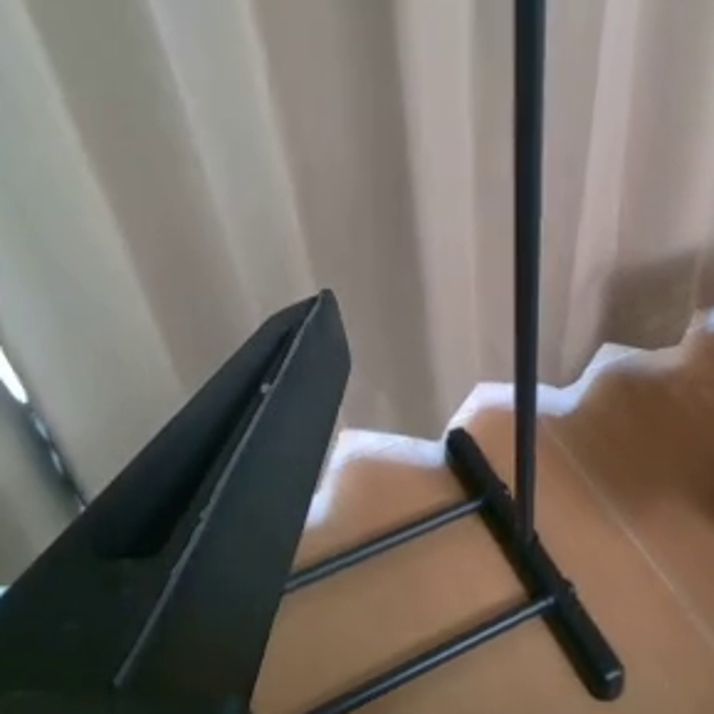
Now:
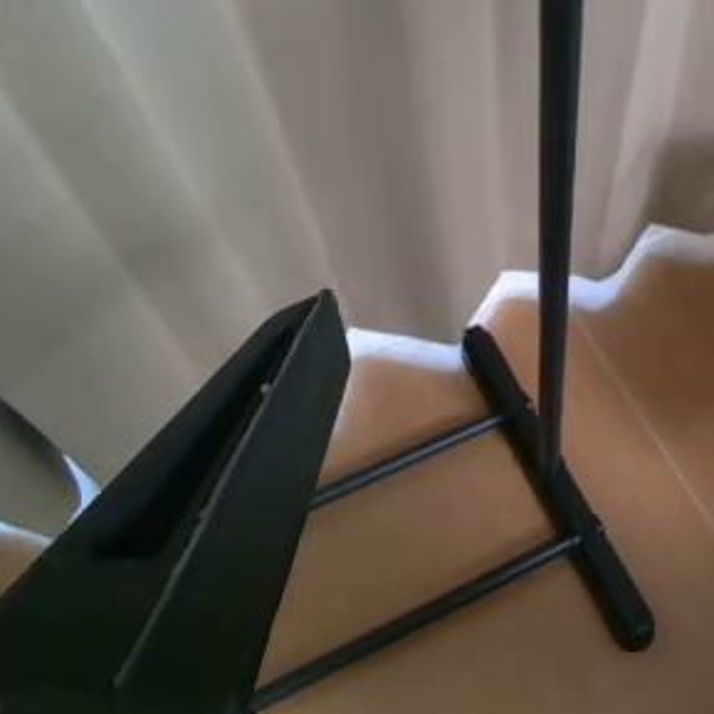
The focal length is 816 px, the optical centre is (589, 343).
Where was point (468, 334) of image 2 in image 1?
[450, 435]
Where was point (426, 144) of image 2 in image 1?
[421, 253]
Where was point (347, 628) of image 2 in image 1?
[338, 687]
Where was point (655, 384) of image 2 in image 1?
[616, 473]
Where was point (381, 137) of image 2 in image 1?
[385, 247]
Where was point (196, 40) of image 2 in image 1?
[253, 163]
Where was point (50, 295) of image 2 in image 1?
[108, 368]
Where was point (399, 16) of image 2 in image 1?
[405, 148]
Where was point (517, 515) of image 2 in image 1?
[495, 583]
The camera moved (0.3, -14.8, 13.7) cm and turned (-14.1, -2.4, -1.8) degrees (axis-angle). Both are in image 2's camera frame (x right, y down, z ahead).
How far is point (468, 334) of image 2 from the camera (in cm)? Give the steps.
In image 1: (450, 435)
Lens distortion: small
Without the rotation = (450, 435) rotated by (14.1, 2.4, 1.8) degrees = (485, 229)
Parallax in y = 229 - 334 = -105 px
Pixels from centre = 229 - 343 = -114 px
Depth = (focal length * move down - pixels from centre * move ahead) / parallax = (816 * (-14.8) - (-114) * 13.7) / (-105) = (-12076.8 - (-1561.8)) / (-105) = -10515 / (-105) = 100.1 cm
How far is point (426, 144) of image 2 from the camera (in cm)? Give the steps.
In image 1: (421, 253)
Lens distortion: small
Without the rotation = (421, 253) rotated by (14.1, 2.4, 1.8) degrees = (454, 36)
Parallax in y = 36 - 144 = -108 px
Pixels from centre = 36 - 343 = -307 px
Depth = (focal length * move down - pixels from centre * move ahead) / parallax = (816 * (-14.8) - (-307) * 13.7) / (-108) = (-12076.8 - (-4205.9)) / (-108) = -7870.9 / (-108) = 72.9 cm
